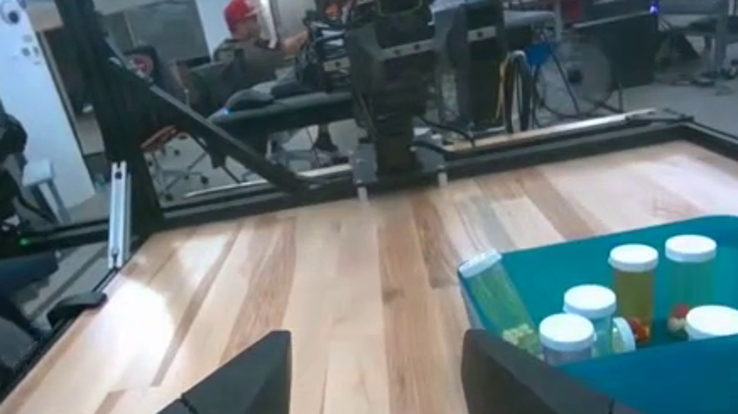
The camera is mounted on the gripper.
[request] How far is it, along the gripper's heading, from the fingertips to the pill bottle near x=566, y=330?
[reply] That'd be 15.2 cm.
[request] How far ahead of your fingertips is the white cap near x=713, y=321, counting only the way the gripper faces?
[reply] The white cap near x=713, y=321: 14.1 cm.
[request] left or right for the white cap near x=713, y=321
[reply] From what I can see, right.
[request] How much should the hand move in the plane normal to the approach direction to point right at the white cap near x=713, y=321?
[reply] The in-plane displacement from the gripper axis to the white cap near x=713, y=321 amounts to 17.6 cm to the right and 6.7 cm down.
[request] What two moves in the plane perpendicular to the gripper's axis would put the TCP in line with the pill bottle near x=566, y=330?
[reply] It's 11.0 cm to the right and 7.7 cm down.
